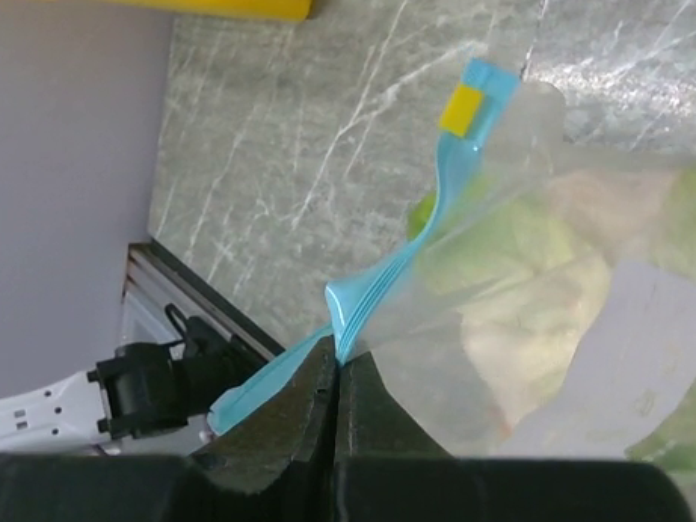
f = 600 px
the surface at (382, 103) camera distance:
0.481 meters
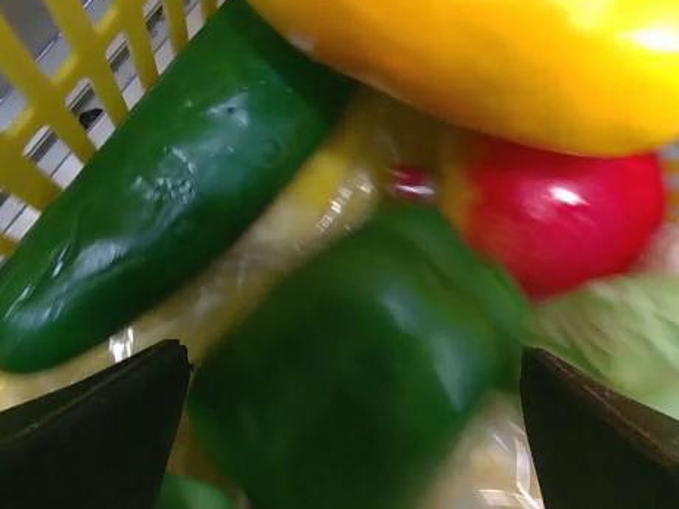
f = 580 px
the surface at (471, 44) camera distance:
0.109 meters
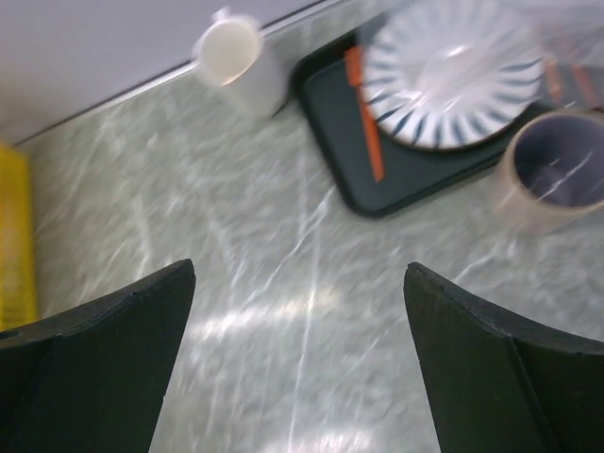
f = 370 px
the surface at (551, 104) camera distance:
0.401 meters
